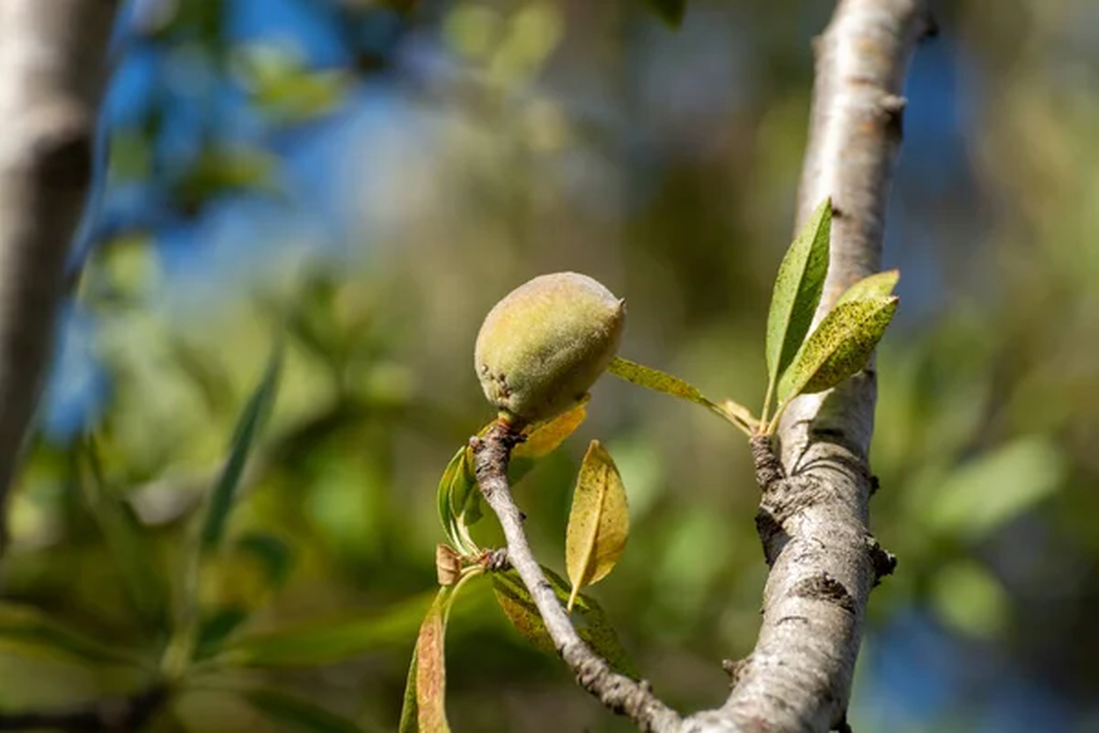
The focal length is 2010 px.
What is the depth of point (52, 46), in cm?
47.3
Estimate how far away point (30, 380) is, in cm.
44.7
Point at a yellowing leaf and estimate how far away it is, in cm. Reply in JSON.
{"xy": [797, 292], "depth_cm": 39.5}
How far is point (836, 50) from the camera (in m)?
0.459
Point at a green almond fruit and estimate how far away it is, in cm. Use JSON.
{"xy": [548, 345], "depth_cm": 37.2}
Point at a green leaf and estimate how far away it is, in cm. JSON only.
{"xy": [337, 636], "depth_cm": 54.9}
